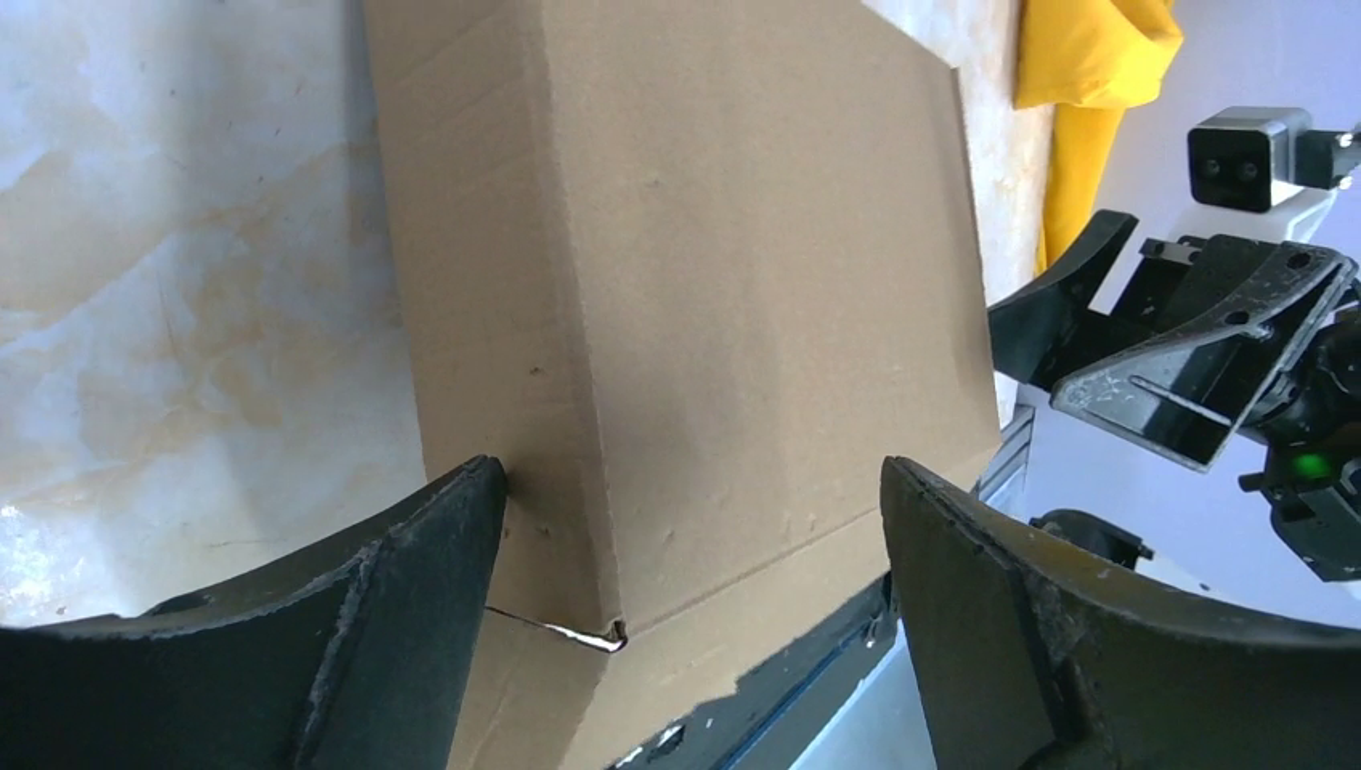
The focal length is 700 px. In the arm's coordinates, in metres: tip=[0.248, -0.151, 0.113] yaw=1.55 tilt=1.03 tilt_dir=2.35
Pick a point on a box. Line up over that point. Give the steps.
Box: pixel (678, 175)
Where the gripper would land: (682, 472)
Gap right in the picture ~ 0.016 m
Gap up in the picture ~ 0.064 m
Picture right, in the arm's axes = (cos(yaw), sin(yaw)) = (cos(1.55), sin(1.55)) = (0.021, 1.000)
Picture up, in the arm's axes = (-sin(yaw), cos(yaw)) = (-1.000, 0.021)
Move = gap right * picture right + gap up * picture up = 0.016 * (0.021, 1.000) + 0.064 * (-1.000, 0.021) = (-0.064, 0.017) m
Goal = tip + move = (0.248, -0.151) + (-0.064, 0.017) = (0.184, -0.134) m
Length of the move = sqrt((-0.064)**2 + 0.017**2) = 0.066 m
Lined up to begin with (within 0.02 m)? 0.066 >= 0.02, so no
